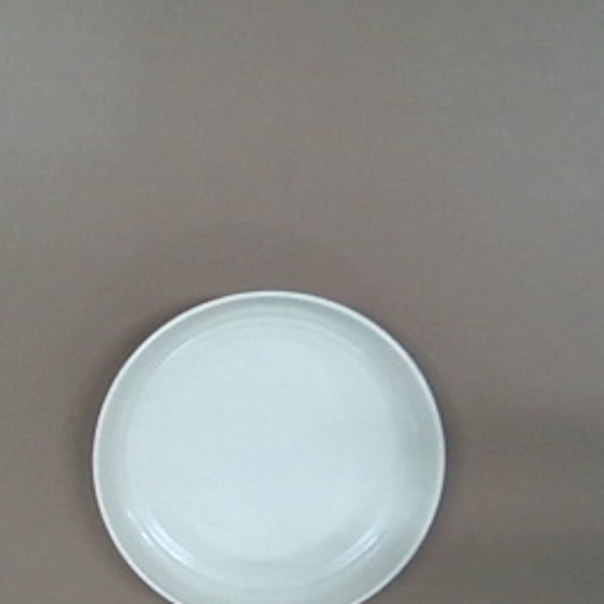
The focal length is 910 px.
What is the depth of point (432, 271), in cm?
51.2
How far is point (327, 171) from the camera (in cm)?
50.0
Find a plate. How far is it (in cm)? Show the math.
Location: (269, 430)
Opposite edges: (94, 460), (444, 460)
Apparent span = 444 - 94 = 350 px
Physical span ≈ 19.9 cm
Distance = focal length × physical span / apparent span = 910 × 19.9 / 350 = 51.7 cm
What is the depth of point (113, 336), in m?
0.518
